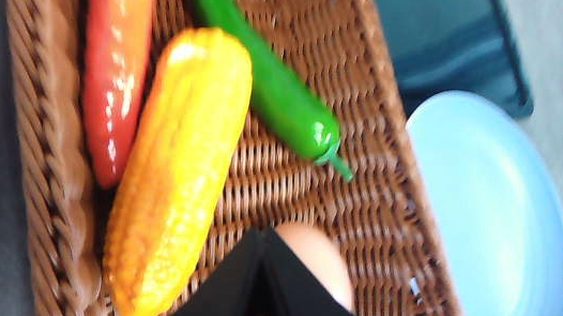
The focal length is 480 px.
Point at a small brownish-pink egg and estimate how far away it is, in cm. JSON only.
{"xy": [318, 259], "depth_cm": 23.6}
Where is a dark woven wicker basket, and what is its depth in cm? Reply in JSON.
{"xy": [51, 189], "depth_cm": 16.5}
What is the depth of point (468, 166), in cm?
39.5
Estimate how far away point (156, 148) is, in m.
0.20
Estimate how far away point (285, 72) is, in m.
0.27
